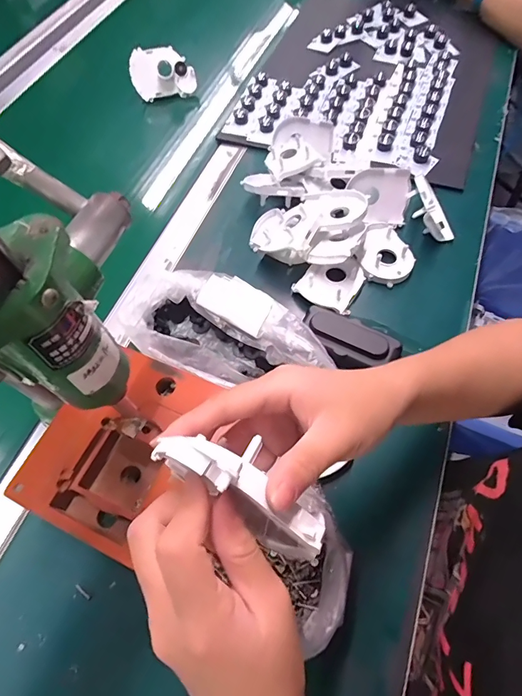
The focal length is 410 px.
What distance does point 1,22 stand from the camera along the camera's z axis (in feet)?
3.21

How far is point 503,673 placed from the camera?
0.21m

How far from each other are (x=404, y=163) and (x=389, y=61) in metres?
0.26

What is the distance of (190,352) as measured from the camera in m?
0.39

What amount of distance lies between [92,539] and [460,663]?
25.1 cm

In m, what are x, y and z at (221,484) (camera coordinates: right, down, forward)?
(-0.017, 0.058, 0.173)

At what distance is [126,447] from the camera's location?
14.10 inches

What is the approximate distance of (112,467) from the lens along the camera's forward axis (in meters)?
0.35

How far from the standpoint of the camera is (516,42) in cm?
68.4

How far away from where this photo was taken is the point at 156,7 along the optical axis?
3.333 feet

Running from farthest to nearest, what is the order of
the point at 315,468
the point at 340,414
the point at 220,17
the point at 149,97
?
the point at 220,17 → the point at 149,97 → the point at 340,414 → the point at 315,468

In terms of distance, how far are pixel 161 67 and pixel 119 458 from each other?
0.60 m

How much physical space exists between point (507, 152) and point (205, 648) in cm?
103.5

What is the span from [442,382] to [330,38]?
698mm

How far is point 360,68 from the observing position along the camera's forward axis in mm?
661

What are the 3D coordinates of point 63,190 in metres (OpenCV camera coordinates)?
(-0.116, -0.092, 0.237)

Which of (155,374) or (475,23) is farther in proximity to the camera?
(475,23)

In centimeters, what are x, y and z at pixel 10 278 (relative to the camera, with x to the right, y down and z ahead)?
(-10.1, -2.8, 16.3)

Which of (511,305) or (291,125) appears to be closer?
(291,125)

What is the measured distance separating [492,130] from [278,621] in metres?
0.68

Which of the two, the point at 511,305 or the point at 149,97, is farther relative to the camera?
the point at 511,305

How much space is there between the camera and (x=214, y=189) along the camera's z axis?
1.861 ft

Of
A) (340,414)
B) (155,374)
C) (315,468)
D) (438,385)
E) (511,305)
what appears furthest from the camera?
(511,305)
